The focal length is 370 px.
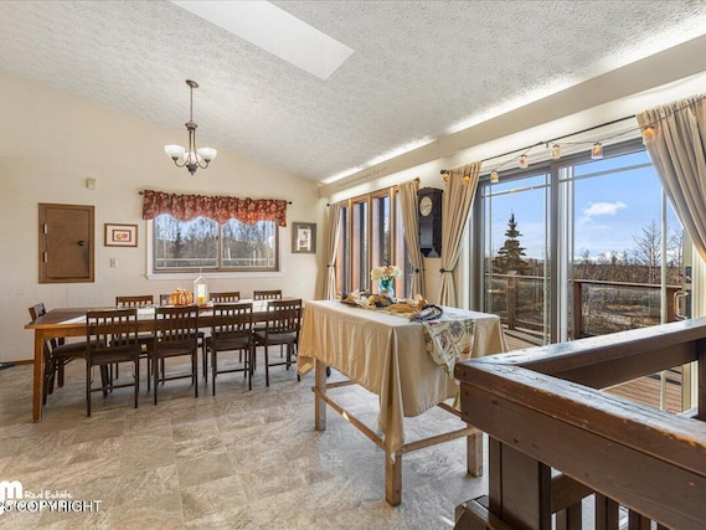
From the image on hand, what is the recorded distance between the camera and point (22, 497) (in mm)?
2124

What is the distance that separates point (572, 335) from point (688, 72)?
197 cm

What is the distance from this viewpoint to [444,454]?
256 cm

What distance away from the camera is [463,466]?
241 centimetres

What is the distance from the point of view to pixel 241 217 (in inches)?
240

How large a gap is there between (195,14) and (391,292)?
275 cm

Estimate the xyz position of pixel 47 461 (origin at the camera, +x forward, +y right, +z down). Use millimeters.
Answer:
(2506, -2033, 1309)

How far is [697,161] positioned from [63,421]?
4915 mm

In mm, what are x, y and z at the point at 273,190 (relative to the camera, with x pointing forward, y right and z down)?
(6410, -1370, -1290)

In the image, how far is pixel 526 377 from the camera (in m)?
0.64

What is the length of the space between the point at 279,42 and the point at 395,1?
4.07 feet

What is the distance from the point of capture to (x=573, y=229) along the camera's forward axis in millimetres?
3034

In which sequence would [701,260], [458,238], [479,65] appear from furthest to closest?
[458,238], [479,65], [701,260]

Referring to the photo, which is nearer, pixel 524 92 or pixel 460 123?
pixel 524 92

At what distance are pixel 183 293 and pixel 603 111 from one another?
4154mm

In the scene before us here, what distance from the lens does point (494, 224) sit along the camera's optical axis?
3.77 m

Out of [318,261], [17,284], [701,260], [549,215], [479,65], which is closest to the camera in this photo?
[701,260]

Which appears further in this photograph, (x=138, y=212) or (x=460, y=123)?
(x=138, y=212)

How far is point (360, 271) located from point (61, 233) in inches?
165

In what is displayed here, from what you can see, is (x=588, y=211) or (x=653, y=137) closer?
(x=653, y=137)

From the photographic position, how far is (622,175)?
9.02ft

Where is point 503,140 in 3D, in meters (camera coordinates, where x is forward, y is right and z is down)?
(3.36, 1.39, -1.15)

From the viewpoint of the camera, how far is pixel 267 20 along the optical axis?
9.84 ft
